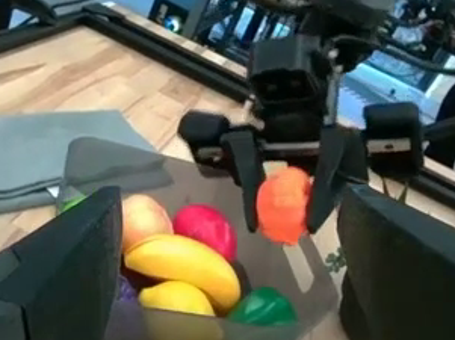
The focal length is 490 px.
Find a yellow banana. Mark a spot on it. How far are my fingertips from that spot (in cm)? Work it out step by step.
Where the fingertips would meet: pixel (227, 205), depth ≈ 11.0 cm
Yellow banana: pixel (180, 266), depth ≈ 34.6 cm
Forward = object depth − fingertip depth = 34.6 − 11.0 = 23.6 cm
Right of the fingertips ≈ -1.1 cm
Down from the fingertips ≈ 8.5 cm
Straight-line distance = √(forward² + right² + down²) = √(23.6² + (-1.1)² + 8.5²) = 25.1 cm
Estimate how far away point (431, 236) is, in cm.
7.6
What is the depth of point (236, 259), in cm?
45.6
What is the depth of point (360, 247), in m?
0.093
